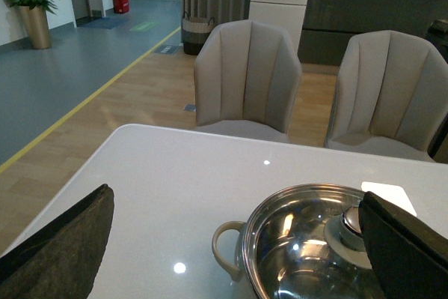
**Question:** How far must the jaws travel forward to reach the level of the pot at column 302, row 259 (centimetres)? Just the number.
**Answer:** 20.5

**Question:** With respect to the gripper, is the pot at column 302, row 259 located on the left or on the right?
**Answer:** right

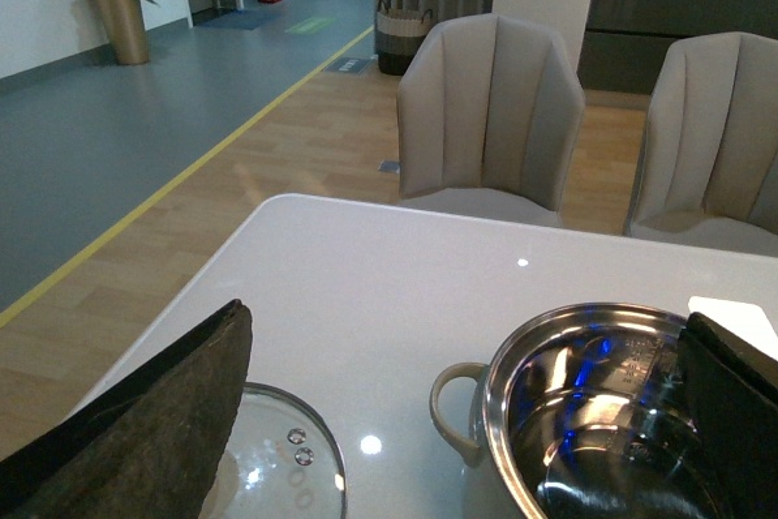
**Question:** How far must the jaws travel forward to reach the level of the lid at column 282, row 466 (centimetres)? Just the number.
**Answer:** 20.6

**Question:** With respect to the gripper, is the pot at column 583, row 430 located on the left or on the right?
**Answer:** right

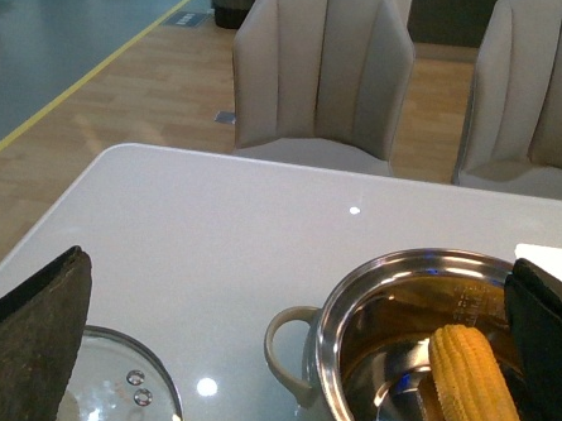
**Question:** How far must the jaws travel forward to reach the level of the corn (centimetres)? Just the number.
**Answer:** 12.4

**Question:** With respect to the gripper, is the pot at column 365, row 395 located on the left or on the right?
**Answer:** right

